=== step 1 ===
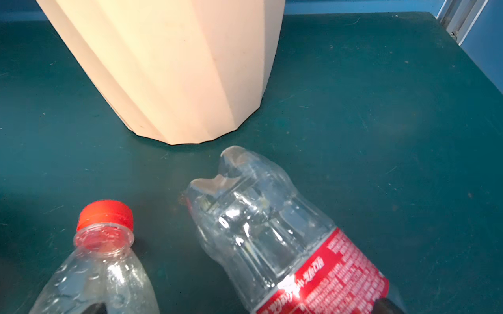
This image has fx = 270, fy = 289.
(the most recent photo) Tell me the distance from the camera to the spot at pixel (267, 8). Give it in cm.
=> 16.5
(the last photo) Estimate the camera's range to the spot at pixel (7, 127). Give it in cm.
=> 24.5
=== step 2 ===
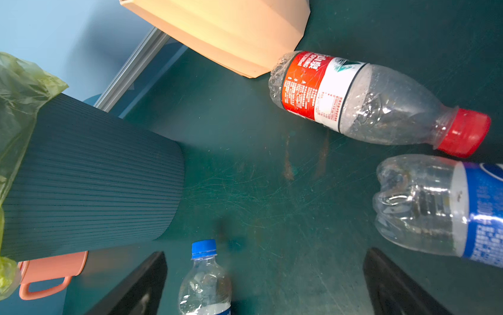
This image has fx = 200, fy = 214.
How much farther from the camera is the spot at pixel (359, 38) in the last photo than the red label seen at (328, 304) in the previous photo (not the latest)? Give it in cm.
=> 12.1
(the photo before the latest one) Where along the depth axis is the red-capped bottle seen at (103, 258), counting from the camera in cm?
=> 12.7
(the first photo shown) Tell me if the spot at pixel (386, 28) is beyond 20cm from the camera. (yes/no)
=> Yes.
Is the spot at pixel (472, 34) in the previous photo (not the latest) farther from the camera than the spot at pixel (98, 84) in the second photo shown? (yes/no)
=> No.
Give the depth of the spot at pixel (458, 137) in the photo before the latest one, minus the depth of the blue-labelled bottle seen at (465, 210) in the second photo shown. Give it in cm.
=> 14.2
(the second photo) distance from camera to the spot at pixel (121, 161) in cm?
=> 30.0
